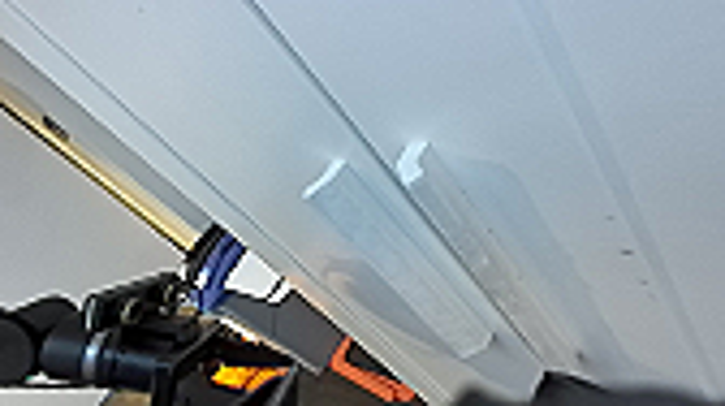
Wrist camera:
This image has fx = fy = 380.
the spot at pixel (450, 287) z-depth ... 27.9 cm
the spot at pixel (140, 334) distance from viewpoint ... 32.0 cm
the spot at pixel (92, 209) camera range ... 185.2 cm
the spot at pixel (714, 291) depth from viewpoint ... 15.4 cm
the spot at pixel (226, 84)–the spot at pixel (114, 66) distance ... 14.9 cm
the spot at pixel (127, 244) z-depth ... 194.8 cm
the spot at pixel (226, 84) depth value ... 24.3 cm
the spot at pixel (114, 66) depth ... 31.9 cm
